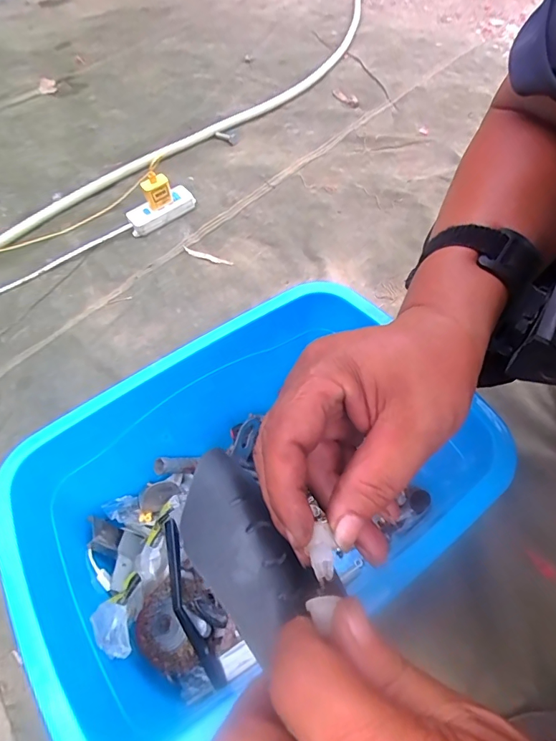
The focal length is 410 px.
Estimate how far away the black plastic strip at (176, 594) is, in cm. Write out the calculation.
Endpoints: (164, 523), (217, 690)
Actual size ≈ 17.3 cm
Apparent size = sqrt((217 - 164)^2 + (690 - 523)^2) = 175 px
Depth = focal length * actual size / apparent size = 410 * 17.3 / 175 = 40.5 cm
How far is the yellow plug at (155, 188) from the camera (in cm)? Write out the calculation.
Endpoints: (148, 171), (165, 206)
Actual size ≈ 7.7 cm
Apparent size = sqrt((165 - 148)^2 + (206 - 171)^2) = 39 px
Depth = focal length * actual size / apparent size = 410 * 7.7 / 39 = 80.9 cm
